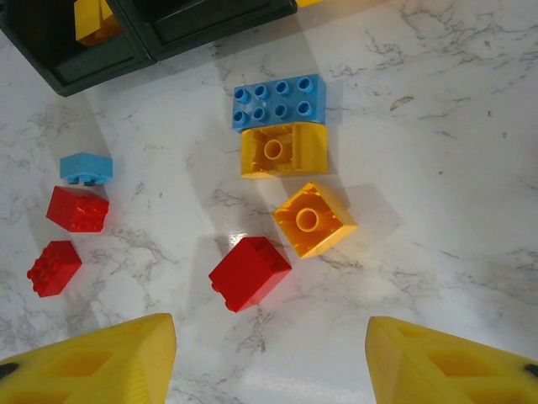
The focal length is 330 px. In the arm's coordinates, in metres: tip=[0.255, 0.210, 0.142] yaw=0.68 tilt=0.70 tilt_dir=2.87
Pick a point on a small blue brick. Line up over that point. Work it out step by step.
Small blue brick: pixel (296, 98)
Going straight down, the gripper lands at: (362, 284)
Gap right in the image: about -0.034 m
Gap up in the image: about 0.120 m
Image right, in the arm's axes = (cos(yaw), sin(yaw)) = (cos(0.68), sin(0.68)) = (0.778, 0.629)
Image up, in the arm's axes = (-sin(yaw), cos(yaw)) = (-0.629, 0.778)
Move = gap right * image right + gap up * image up = -0.034 * (0.778, 0.629) + 0.120 * (-0.629, 0.778) = (-0.102, 0.072) m
Goal = tip + move = (0.255, 0.210) + (-0.102, 0.072) = (0.153, 0.282) m
Length of the move = sqrt((-0.102)^2 + 0.072^2) = 0.125 m
Already lined up (within 0.02 m)? 0.125 >= 0.02, so no
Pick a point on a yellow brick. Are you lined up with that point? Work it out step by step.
Yellow brick: pixel (288, 149)
Going straight down, the gripper lands at: (362, 284)
Gap right in the image: about -0.040 m
Gap up in the image: about 0.087 m
Image right, in the arm's axes = (cos(yaw), sin(yaw)) = (cos(0.68), sin(0.68)) = (0.778, 0.629)
Image up, in the arm's axes = (-sin(yaw), cos(yaw)) = (-0.629, 0.778)
Move = gap right * image right + gap up * image up = -0.040 * (0.778, 0.629) + 0.087 * (-0.629, 0.778) = (-0.086, 0.043) m
Goal = tip + move = (0.255, 0.210) + (-0.086, 0.043) = (0.169, 0.253) m
Length of the move = sqrt((-0.086)^2 + 0.043^2) = 0.096 m
Lined up (within 0.02 m)? 0.096 >= 0.02, so no
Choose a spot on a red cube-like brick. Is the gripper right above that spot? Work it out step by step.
Red cube-like brick: pixel (253, 268)
Going straight down, the gripper lands at: (362, 284)
Gap right in the image: about -0.060 m
Gap up in the image: about 0.010 m
Image right, in the arm's axes = (cos(yaw), sin(yaw)) = (cos(0.68), sin(0.68)) = (0.778, 0.629)
Image up, in the arm's axes = (-sin(yaw), cos(yaw)) = (-0.629, 0.778)
Move = gap right * image right + gap up * image up = -0.060 * (0.778, 0.629) + 0.010 * (-0.629, 0.778) = (-0.053, -0.030) m
Goal = tip + move = (0.255, 0.210) + (-0.053, -0.030) = (0.202, 0.180) m
Length of the move = sqrt((-0.053)^2 + (-0.030)^2) = 0.061 m
Lined up (within 0.02 m)? 0.061 >= 0.02, so no
